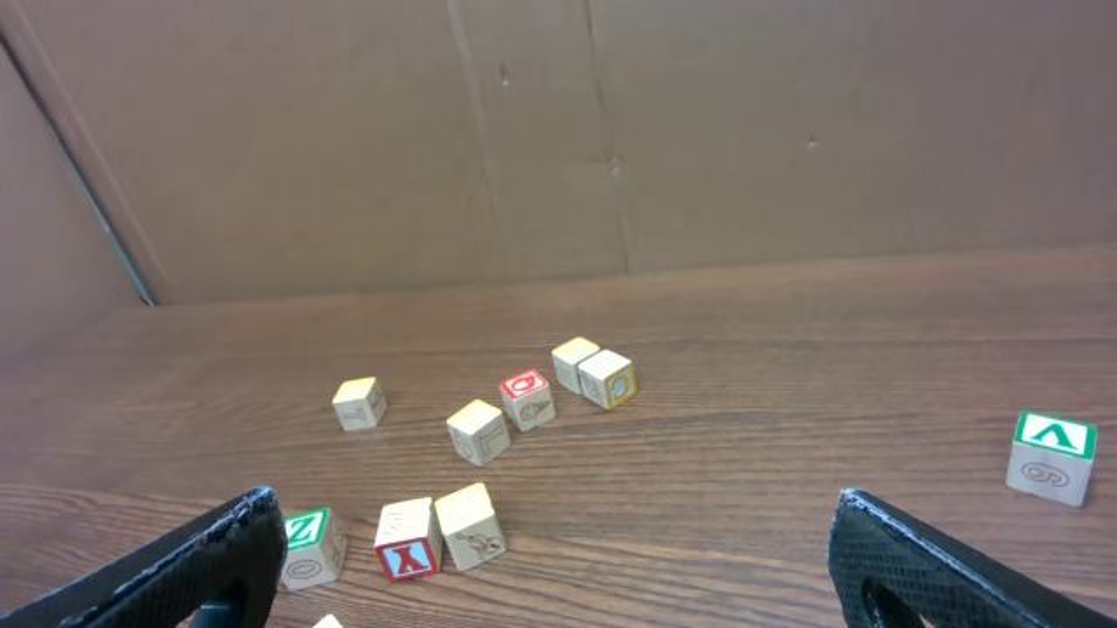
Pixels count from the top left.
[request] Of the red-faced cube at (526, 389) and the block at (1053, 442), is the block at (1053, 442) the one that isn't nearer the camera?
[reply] no
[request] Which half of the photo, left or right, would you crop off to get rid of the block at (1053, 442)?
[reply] right
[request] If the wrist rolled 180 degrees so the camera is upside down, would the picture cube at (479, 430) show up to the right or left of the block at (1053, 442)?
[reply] right
